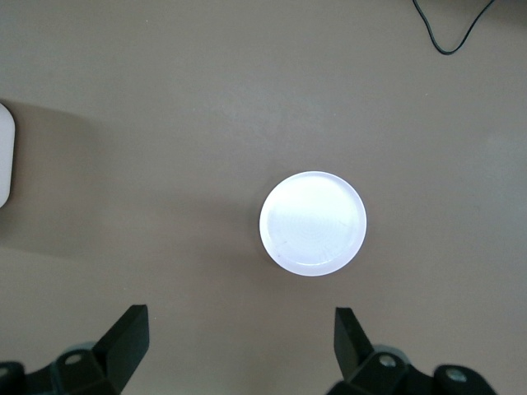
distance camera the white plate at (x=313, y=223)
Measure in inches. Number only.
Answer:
22
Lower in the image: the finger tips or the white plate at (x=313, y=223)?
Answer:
the finger tips
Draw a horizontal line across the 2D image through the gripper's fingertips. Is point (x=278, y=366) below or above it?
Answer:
below
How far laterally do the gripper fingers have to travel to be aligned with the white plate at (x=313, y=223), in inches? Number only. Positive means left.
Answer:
-4
